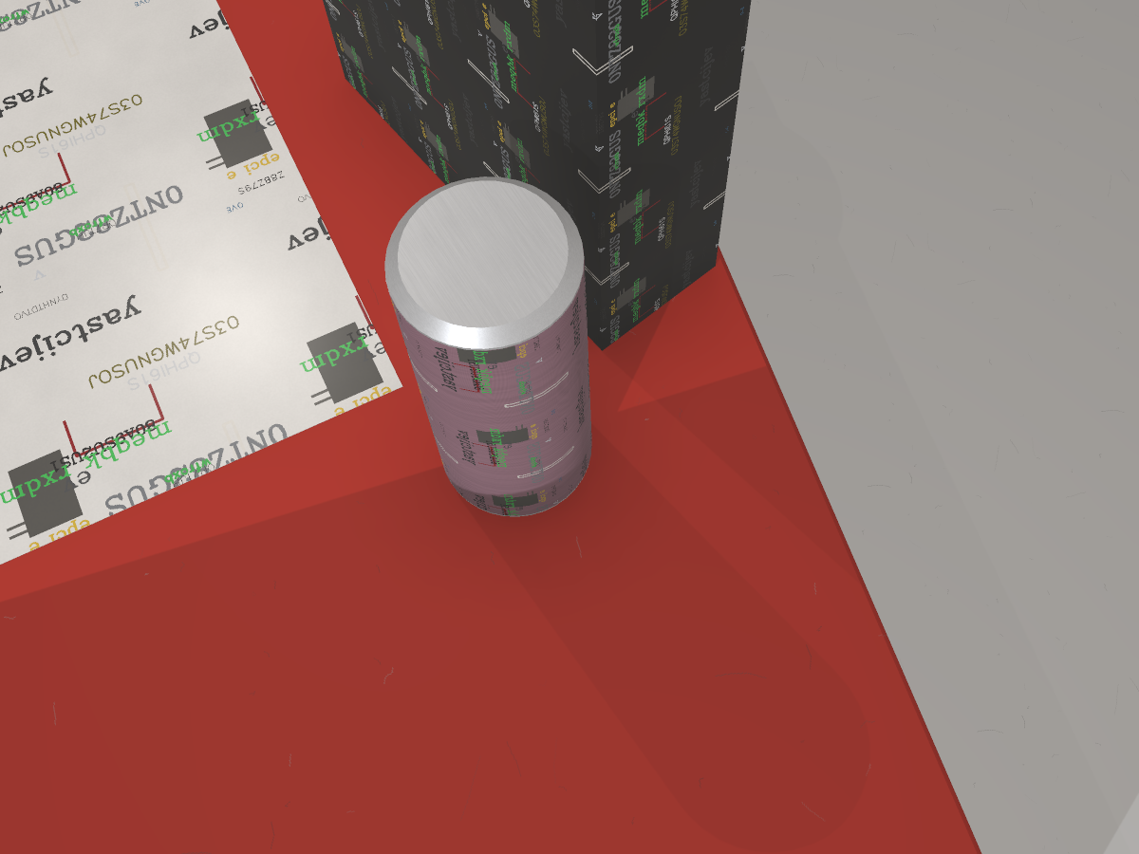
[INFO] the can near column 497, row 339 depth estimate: 34.0 cm
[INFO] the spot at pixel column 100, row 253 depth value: 50.8 cm
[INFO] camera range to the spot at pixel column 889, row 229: 150.3 cm
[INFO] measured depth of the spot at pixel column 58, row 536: 46.2 cm
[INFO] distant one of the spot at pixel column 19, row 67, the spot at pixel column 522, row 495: the spot at pixel column 19, row 67
